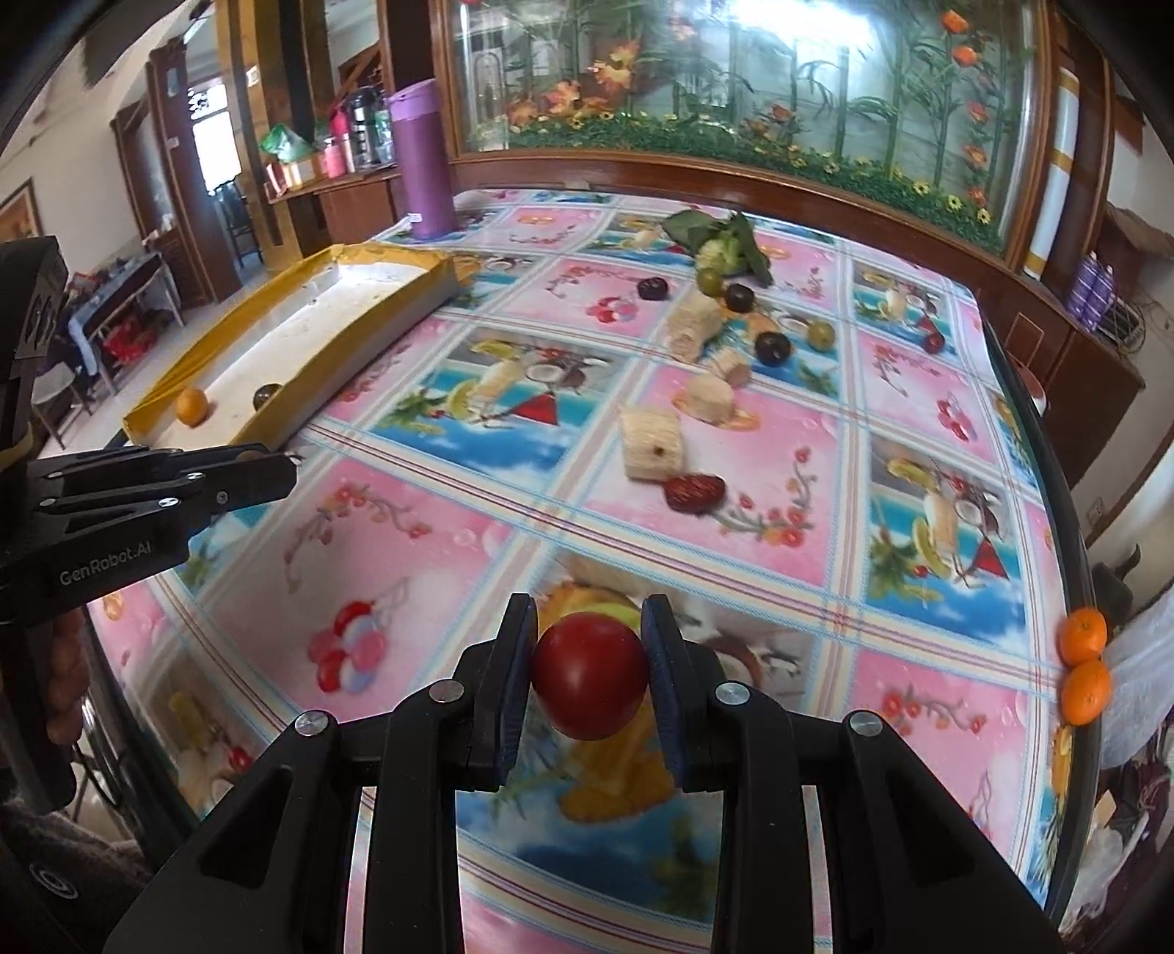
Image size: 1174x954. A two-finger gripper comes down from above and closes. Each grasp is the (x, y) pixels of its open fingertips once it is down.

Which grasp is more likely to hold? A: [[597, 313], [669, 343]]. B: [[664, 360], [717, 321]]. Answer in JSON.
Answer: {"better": "B", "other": "finger_hits_object"}

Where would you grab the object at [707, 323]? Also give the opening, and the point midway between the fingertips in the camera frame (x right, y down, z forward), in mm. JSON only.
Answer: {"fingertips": [[644, 323], [741, 346]], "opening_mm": 71, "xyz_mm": [77, -110, 300]}

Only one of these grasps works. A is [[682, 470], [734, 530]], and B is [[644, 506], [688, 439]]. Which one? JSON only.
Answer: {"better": "B", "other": "finger_hits_object"}

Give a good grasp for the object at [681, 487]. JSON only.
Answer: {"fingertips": [[646, 505], [683, 439]]}

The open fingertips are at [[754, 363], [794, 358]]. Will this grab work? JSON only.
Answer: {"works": true}

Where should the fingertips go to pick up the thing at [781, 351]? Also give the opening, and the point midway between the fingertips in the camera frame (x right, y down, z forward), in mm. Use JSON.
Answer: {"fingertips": [[723, 344], [817, 370]], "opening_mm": 70, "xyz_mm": [130, -93, 286]}

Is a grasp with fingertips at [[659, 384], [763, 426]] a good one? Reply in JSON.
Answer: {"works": true}

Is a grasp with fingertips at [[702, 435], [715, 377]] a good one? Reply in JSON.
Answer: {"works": false, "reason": "blocked"}

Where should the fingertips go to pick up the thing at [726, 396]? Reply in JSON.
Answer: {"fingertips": [[668, 396], [748, 414]]}

